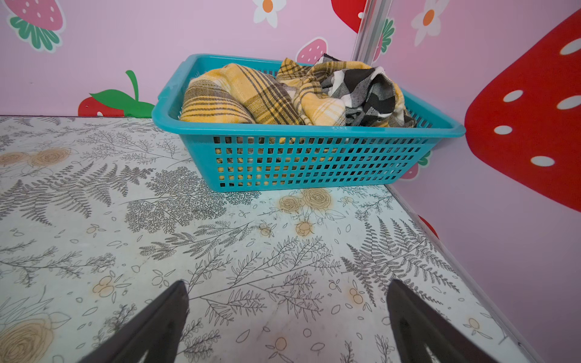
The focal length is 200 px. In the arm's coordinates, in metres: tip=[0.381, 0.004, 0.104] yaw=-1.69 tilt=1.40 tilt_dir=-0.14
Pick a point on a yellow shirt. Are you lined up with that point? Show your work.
Yellow shirt: pixel (239, 94)
Spot straight below the gripper: (270, 358)
Offset right in the picture ~ -0.055 m
Offset up in the picture ~ 0.198 m
Picture right, in the arm's axes = (cos(yaw), sin(yaw)) = (cos(-1.69), sin(-1.69)) = (-0.119, -0.993)
Picture up, in the arm's axes = (-sin(yaw), cos(yaw)) = (0.993, -0.119)
Move = offset right * picture right + offset up * picture up = -0.055 * (-0.119, -0.993) + 0.198 * (0.993, -0.119) = (0.203, 0.031) m
Target = tip + move = (0.381, 0.004) + (0.203, 0.031) = (0.584, 0.035) m
Distance to move = sqrt(0.203**2 + 0.031**2) = 0.205 m
Lined up (within 0.02 m)? 0.205 >= 0.02, so no
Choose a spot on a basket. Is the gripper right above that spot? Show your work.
Basket: pixel (314, 163)
Spot straight below the gripper: (270, 358)
Offset right in the picture ~ 0.039 m
Offset up in the picture ~ 0.159 m
Picture right, in the arm's axes = (cos(yaw), sin(yaw)) = (cos(-1.69), sin(-1.69)) = (-0.119, -0.993)
Picture up, in the arm's axes = (-sin(yaw), cos(yaw)) = (0.993, -0.119)
Move = offset right * picture right + offset up * picture up = 0.039 * (-0.119, -0.993) + 0.159 * (0.993, -0.119) = (0.153, -0.058) m
Target = tip + move = (0.381, 0.004) + (0.153, -0.058) = (0.534, -0.054) m
Distance to move = sqrt(0.153**2 + (-0.058)**2) = 0.164 m
Lined up (within 0.02 m)? 0.164 >= 0.02, so no
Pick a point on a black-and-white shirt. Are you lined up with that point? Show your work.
Black-and-white shirt: pixel (368, 91)
Spot straight below the gripper: (270, 358)
Offset right in the picture ~ 0.093 m
Offset up in the picture ~ 0.199 m
Picture right, in the arm's axes = (cos(yaw), sin(yaw)) = (cos(-1.69), sin(-1.69)) = (-0.119, -0.993)
Picture up, in the arm's axes = (-sin(yaw), cos(yaw)) = (0.993, -0.119)
Move = offset right * picture right + offset up * picture up = 0.093 * (-0.119, -0.993) + 0.199 * (0.993, -0.119) = (0.187, -0.116) m
Target = tip + move = (0.381, 0.004) + (0.187, -0.116) = (0.568, -0.112) m
Distance to move = sqrt(0.187**2 + (-0.116)**2) = 0.220 m
Lined up (within 0.02 m)? 0.220 >= 0.02, so no
